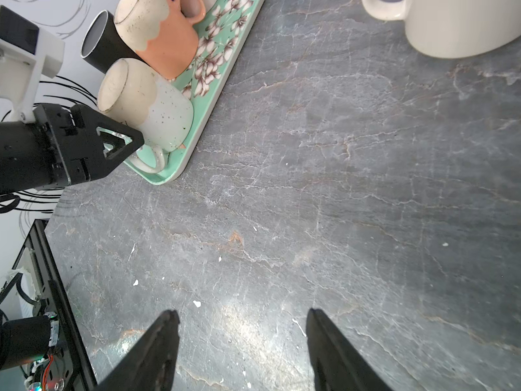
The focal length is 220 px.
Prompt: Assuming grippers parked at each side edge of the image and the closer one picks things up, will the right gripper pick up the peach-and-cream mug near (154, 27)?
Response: No

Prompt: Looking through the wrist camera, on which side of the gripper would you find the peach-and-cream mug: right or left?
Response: Left

